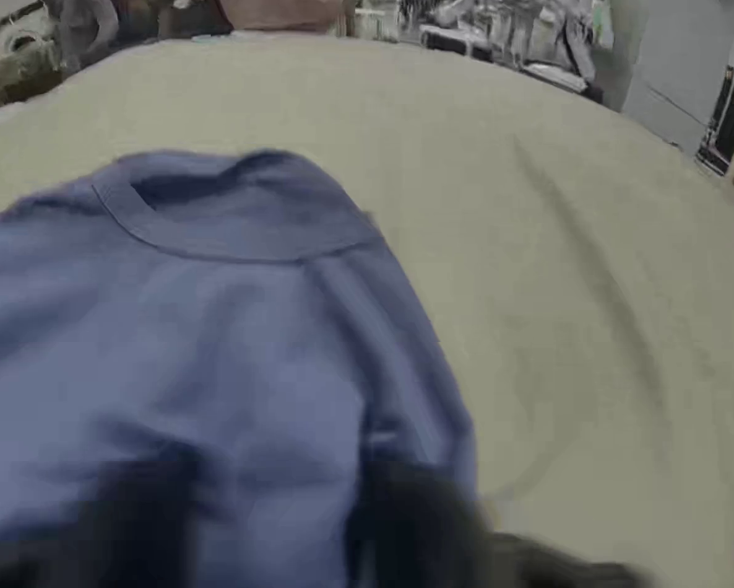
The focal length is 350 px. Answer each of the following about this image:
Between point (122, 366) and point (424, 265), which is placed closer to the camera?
point (122, 366)

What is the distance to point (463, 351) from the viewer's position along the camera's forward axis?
13.6 centimetres

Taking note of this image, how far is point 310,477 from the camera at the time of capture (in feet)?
0.374

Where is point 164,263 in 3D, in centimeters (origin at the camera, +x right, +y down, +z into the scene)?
(-10.0, -1.6, 15.4)

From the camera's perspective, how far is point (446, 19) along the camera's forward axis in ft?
9.337

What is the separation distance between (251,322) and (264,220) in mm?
63

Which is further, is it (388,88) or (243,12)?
(243,12)

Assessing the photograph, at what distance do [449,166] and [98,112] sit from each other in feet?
1.222

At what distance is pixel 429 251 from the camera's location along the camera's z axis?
0.169 m

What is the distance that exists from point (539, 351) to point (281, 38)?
0.740 metres

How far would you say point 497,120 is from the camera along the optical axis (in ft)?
1.100

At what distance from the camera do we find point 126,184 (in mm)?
164

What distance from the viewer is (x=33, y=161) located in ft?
0.669

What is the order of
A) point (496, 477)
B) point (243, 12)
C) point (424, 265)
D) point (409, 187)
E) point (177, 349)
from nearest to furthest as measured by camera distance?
point (496, 477)
point (177, 349)
point (424, 265)
point (409, 187)
point (243, 12)

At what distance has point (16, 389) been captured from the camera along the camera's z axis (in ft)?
0.314

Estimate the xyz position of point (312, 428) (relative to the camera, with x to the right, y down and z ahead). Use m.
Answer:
(-0.019, 0.050, 0.125)

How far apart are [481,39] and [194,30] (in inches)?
122.57

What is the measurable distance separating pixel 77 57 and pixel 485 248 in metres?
1.433

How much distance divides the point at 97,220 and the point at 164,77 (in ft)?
1.140

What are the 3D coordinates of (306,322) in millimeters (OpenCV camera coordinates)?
(-27, 13, 155)

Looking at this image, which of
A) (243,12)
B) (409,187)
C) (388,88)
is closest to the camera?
(409,187)

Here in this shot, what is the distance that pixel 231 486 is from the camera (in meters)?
0.105

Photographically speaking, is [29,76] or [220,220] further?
[29,76]
